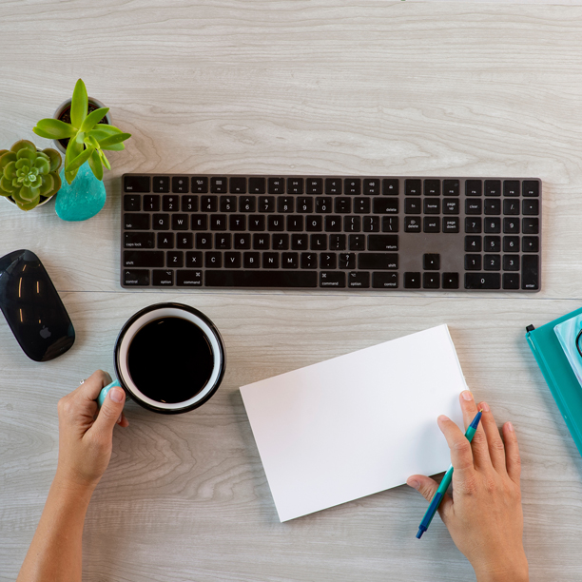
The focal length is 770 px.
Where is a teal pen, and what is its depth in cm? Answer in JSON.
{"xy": [445, 483], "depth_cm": 74.8}
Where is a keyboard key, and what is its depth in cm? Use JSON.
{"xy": [261, 279], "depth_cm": 77.1}
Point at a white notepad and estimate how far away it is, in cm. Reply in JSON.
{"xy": [357, 420], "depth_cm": 76.3}
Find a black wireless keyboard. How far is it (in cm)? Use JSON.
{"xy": [332, 231], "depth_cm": 77.3}
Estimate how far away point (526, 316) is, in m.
0.78
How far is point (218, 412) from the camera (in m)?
0.77
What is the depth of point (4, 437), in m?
0.77
